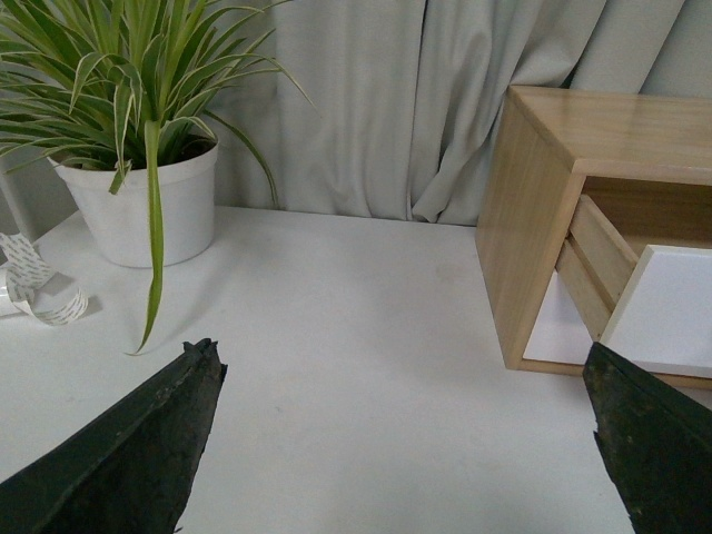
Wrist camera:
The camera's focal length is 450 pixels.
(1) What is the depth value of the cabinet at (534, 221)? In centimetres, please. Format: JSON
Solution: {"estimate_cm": 37.5}
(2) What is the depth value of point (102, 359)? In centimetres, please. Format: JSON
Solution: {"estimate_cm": 40.1}
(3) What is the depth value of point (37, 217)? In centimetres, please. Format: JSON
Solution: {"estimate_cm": 59.7}
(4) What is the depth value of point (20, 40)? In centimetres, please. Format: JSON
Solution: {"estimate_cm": 38.7}
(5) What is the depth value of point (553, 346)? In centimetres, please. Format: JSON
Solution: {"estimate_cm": 39.4}
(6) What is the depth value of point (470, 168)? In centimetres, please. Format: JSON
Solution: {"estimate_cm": 59.0}
